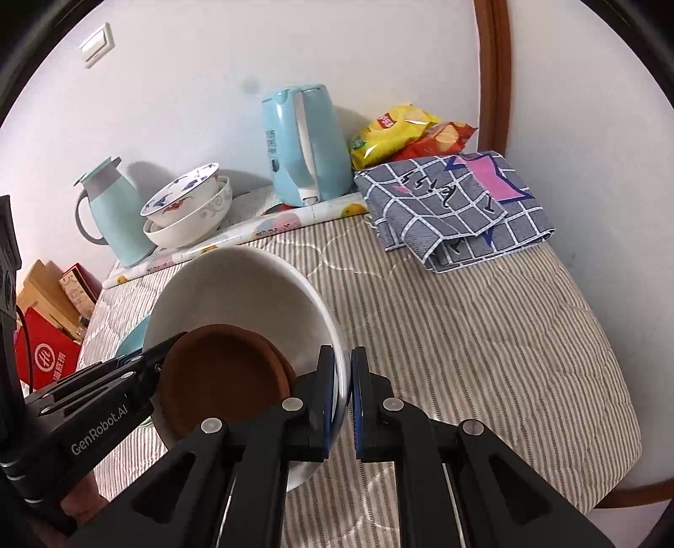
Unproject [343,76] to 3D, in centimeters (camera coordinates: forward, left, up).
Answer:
(38.6, -0.1, 41.3)

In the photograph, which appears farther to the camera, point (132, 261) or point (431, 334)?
point (132, 261)

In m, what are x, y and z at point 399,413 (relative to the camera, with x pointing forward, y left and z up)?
(0.074, -0.018, -0.039)

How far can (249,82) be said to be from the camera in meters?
0.361

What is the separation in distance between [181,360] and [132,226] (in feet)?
1.604

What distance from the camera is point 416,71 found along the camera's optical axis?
383 millimetres

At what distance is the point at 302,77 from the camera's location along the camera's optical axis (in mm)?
375

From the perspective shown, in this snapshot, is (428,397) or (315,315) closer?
(315,315)

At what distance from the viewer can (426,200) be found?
0.334m

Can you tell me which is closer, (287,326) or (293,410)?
(293,410)

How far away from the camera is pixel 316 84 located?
1.026 feet

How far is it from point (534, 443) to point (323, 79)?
64.1 cm

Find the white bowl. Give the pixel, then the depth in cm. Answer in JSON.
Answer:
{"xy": [236, 287], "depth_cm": 13.6}

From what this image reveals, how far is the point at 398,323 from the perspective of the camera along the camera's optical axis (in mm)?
281

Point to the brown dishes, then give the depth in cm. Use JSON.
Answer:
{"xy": [223, 380], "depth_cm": 12.3}

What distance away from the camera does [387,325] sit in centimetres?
28.2

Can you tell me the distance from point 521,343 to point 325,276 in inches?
10.18

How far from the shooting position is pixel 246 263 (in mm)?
126

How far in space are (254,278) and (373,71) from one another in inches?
19.87
